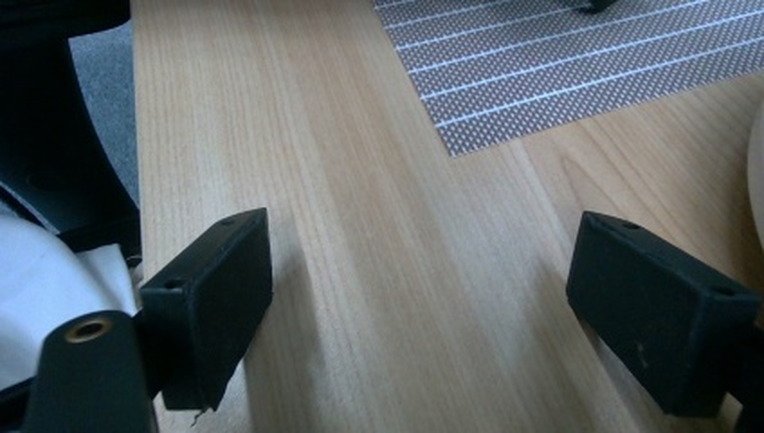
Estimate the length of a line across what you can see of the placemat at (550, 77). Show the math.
Real span ~ 11.2 cm
Opposite edges: (411, 77), (730, 77)
Span in pixels = 730 - 411 = 319 px
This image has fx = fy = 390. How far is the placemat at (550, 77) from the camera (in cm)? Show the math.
Depth = focal length * real span / span in pixels = 390 * 11.2 / 319 = 13.7 cm
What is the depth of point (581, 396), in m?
0.090
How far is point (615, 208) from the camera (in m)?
0.113
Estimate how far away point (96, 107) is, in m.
0.985
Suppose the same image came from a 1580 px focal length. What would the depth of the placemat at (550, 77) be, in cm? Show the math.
Depth = focal length * real span / span in pixels = 1580 * 11.2 / 319 = 55.5 cm
